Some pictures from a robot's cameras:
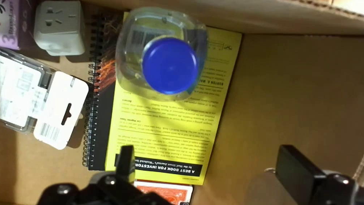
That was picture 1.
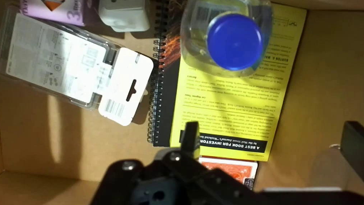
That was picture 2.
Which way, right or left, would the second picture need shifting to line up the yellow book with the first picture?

left

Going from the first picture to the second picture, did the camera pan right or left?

left

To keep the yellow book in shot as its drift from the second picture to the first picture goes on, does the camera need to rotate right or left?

left

